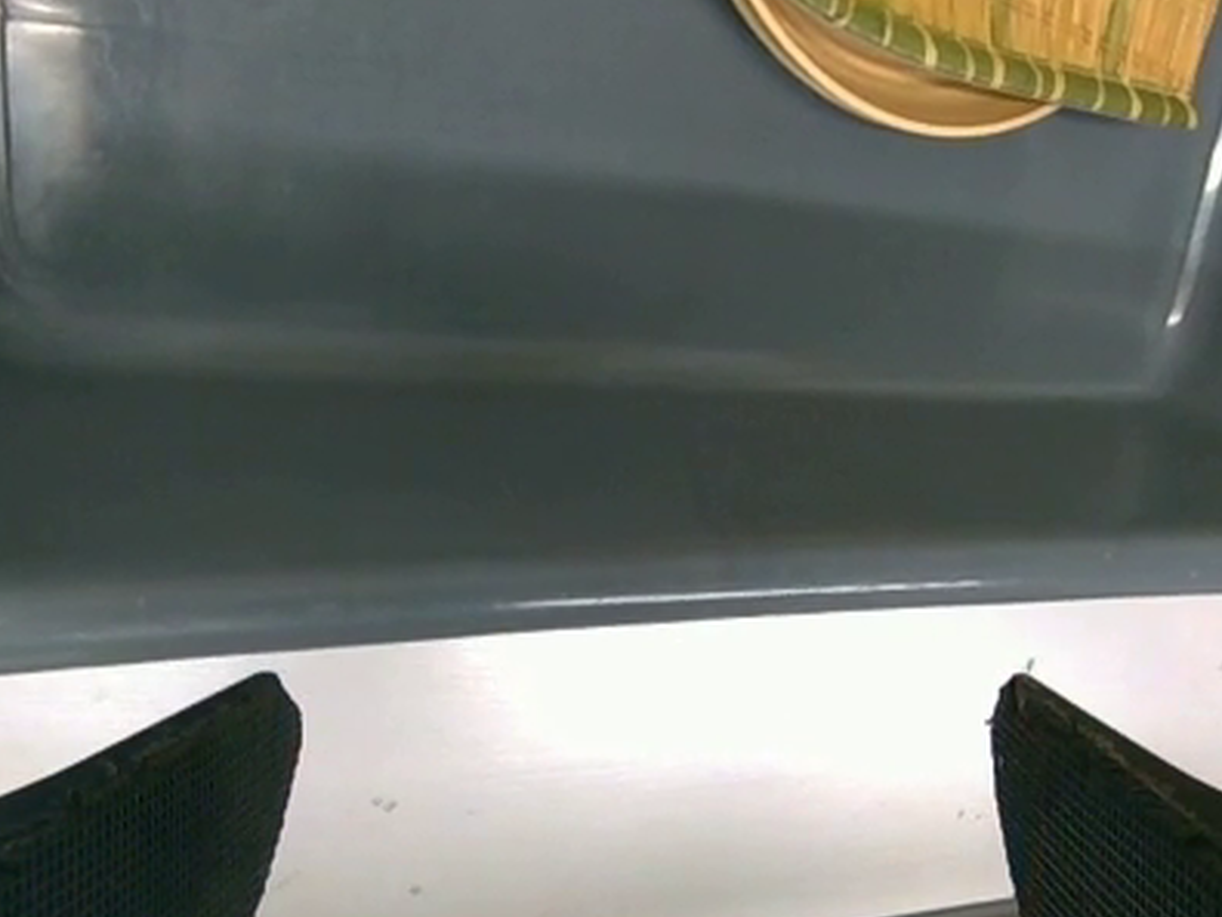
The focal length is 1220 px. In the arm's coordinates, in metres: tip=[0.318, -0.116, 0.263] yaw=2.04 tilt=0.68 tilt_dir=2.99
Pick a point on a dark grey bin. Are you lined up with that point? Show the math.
Dark grey bin: at (263, 220)
Where the gripper would land, going straight down: (314, 354)
Offset right in the picture: about -0.011 m
Offset up in the picture: about 0.039 m
Picture right, in the arm's axes = (cos(yaw), sin(yaw)) = (cos(2.04), sin(2.04)) = (-0.452, 0.892)
Picture up, in the arm's axes = (-sin(yaw), cos(yaw)) = (-0.892, -0.452)
Move = offset right * picture right + offset up * picture up = -0.011 * (-0.452, 0.892) + 0.039 * (-0.892, -0.452) = (-0.030, -0.027) m
Target = tip + move = (0.318, -0.116) + (-0.030, -0.027) = (0.288, -0.143) m
Distance to move = sqrt((-0.030)^2 + (-0.027)^2) = 0.040 m
Lined up (within 0.02 m)? 0.040 >= 0.02, so no
